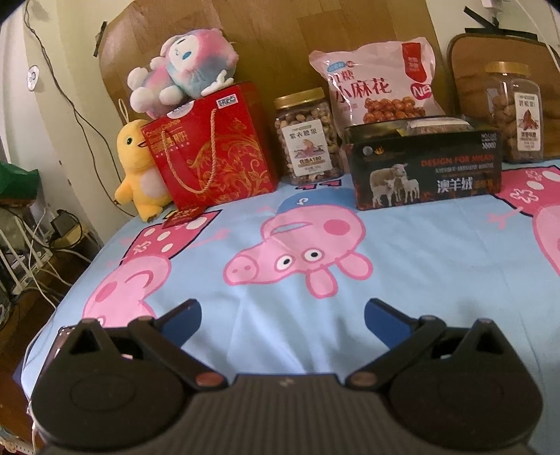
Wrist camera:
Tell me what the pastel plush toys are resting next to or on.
They are on top of the red bag or box.
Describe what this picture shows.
Black gripper parts reach over a light blue cloth printed with pink pigs, with plush toys, a red bag or box, jars, a pink snack bag and a dark box along its far side.
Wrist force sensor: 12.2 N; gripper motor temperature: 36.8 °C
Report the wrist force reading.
12.2 N
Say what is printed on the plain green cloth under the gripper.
The cloth is light blue rather than plain green, and it is printed with pink pigs.
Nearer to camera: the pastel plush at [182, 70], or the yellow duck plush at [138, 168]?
pastel plush
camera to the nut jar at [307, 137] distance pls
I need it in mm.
380
